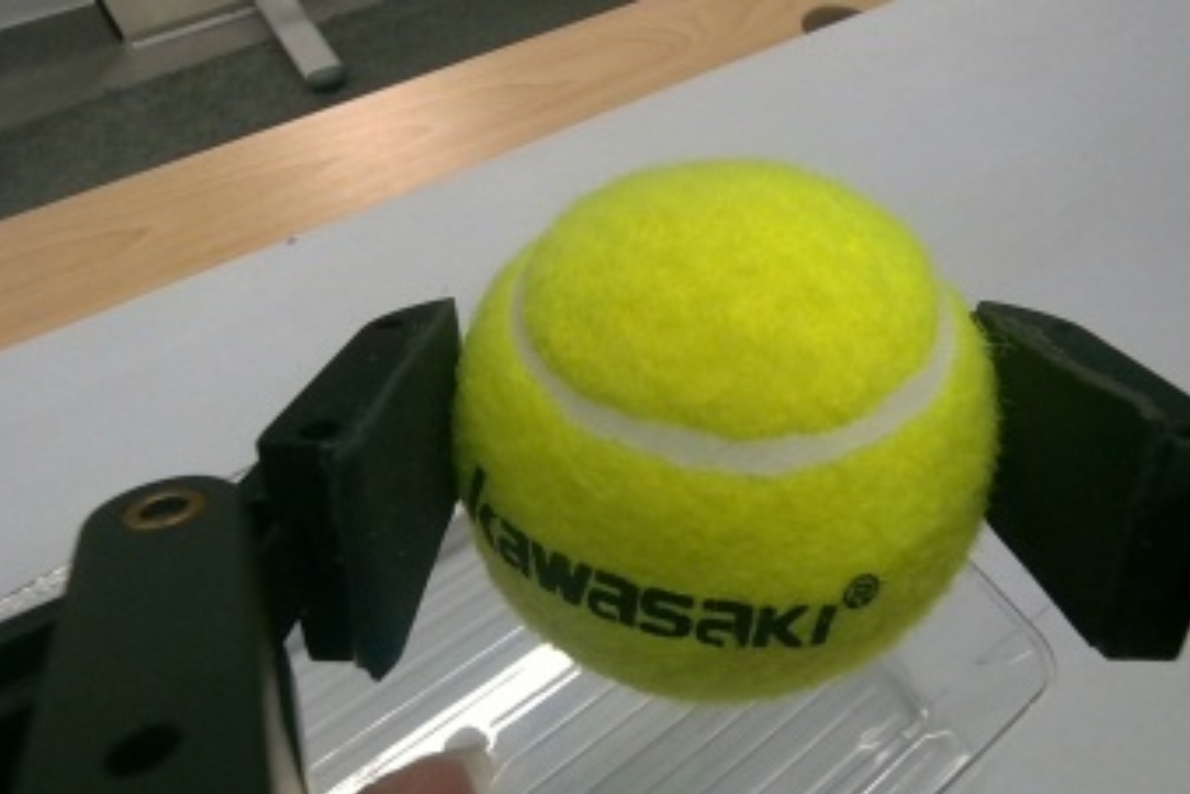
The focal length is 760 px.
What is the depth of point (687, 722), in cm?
23.6
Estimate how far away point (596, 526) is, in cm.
8.3
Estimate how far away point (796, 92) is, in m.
0.400
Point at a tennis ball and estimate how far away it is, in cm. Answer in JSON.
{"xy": [722, 410], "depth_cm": 8.0}
